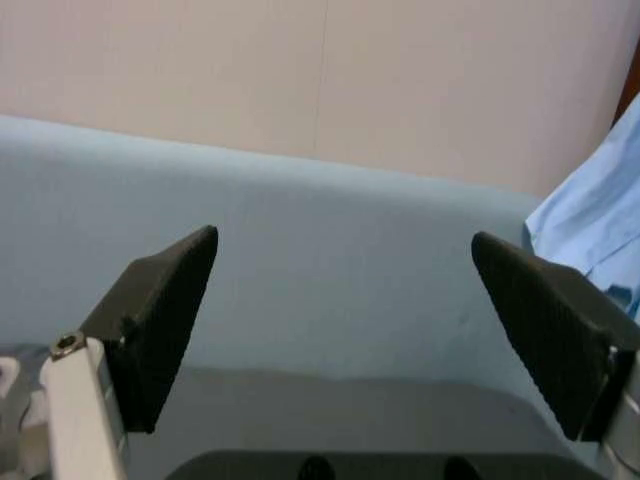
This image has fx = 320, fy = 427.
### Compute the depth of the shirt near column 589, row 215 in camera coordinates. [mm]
722 millimeters.

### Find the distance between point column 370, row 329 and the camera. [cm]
79.3 centimeters.

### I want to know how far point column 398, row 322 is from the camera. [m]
0.796 meters.

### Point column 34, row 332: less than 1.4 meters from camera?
Yes.

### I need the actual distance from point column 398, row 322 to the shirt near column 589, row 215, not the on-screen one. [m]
0.458 meters.

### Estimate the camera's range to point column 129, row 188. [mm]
710 millimeters.

